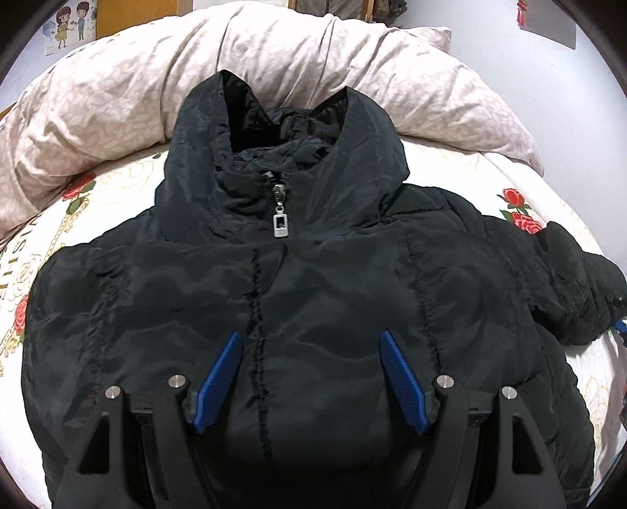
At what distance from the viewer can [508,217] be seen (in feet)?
0.90

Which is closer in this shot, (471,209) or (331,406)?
(331,406)

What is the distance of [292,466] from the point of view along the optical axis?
2.97 inches

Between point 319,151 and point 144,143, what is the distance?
14.33 inches

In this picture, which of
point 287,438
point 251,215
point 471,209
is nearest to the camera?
point 287,438

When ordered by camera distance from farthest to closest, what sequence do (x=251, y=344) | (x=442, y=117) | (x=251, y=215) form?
1. (x=442, y=117)
2. (x=251, y=215)
3. (x=251, y=344)

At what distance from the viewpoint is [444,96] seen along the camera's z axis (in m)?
0.32

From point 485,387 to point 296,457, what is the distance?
110 mm

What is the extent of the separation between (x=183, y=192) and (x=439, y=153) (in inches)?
17.46

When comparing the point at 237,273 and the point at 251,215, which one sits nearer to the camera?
the point at 237,273

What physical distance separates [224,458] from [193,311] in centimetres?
7.5

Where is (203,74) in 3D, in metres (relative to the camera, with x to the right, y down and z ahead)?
(-0.184, -0.337, 0.284)

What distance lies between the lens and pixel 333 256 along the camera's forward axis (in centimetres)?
14.0

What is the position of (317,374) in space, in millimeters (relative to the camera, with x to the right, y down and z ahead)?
(3, 48, 102)

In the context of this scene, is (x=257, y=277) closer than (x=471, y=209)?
Yes

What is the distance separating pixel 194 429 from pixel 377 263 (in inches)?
4.87

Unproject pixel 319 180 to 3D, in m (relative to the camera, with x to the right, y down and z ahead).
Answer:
(0.008, -0.075, 0.196)

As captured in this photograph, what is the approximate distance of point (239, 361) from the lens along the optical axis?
0.329 feet

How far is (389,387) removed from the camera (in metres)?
0.10

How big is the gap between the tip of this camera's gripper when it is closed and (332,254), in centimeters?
4.7

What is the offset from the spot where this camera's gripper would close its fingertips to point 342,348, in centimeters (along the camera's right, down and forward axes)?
(1.5, 0.3, -2.1)

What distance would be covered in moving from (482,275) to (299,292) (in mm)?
126

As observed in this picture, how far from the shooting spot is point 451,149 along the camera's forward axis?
40.0cm

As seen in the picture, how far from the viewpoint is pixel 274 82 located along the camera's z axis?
32.2cm

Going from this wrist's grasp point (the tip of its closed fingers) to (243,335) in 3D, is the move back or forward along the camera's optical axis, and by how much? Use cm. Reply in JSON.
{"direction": "back", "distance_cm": 2.0}

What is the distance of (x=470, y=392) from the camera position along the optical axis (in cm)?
6.4

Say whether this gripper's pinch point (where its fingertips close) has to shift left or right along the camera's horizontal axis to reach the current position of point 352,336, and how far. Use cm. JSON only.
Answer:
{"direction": "right", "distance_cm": 2.1}
